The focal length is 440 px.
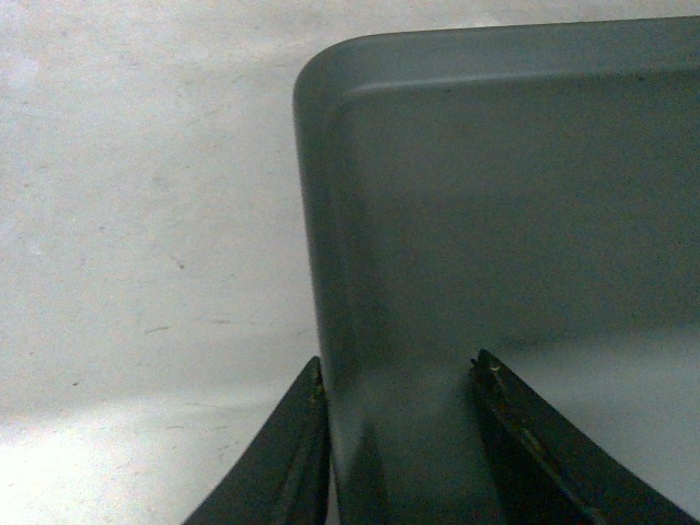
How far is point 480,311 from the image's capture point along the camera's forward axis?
0.109 metres

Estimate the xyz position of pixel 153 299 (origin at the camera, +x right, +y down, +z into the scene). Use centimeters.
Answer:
(-5.3, 0.8, 11.5)

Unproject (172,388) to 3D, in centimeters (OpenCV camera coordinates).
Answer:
(-4.3, 2.8, 10.2)

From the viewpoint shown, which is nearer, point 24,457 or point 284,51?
point 24,457

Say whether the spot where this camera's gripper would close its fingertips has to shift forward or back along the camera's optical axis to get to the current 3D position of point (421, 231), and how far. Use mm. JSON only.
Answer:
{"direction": "forward", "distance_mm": 27}

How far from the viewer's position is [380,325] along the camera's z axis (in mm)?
105

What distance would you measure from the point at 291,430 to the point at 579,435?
4.6cm

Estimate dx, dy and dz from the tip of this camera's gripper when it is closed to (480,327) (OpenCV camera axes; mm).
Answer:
(21, -8, 7)

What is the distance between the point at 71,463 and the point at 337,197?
0.300ft

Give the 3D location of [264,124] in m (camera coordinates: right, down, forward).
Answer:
(-0.031, -0.049, 0.148)

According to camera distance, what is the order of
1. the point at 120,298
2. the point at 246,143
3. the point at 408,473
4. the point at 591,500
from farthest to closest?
the point at 246,143 > the point at 120,298 > the point at 408,473 > the point at 591,500

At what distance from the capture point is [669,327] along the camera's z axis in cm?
10.8

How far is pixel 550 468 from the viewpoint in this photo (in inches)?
2.63

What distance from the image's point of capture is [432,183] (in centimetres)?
13.6

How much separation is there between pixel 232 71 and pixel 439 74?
0.075 metres

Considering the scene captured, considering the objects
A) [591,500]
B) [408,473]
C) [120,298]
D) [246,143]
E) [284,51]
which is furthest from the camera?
[284,51]

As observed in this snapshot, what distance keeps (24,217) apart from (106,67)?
69mm

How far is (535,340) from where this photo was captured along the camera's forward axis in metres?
0.106

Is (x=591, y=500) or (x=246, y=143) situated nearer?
(x=591, y=500)

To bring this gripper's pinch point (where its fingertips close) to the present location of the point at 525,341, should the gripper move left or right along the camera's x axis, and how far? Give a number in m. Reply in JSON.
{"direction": "right", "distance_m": 0.032}

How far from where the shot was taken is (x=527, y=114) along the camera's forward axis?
0.149 metres

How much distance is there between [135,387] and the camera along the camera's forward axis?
4.04 inches

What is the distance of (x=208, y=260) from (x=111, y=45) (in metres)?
0.108

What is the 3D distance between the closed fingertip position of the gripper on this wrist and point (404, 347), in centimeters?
0.6

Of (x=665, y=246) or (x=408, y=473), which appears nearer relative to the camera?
(x=408, y=473)

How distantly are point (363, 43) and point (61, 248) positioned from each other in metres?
0.109

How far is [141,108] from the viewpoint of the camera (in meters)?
0.152
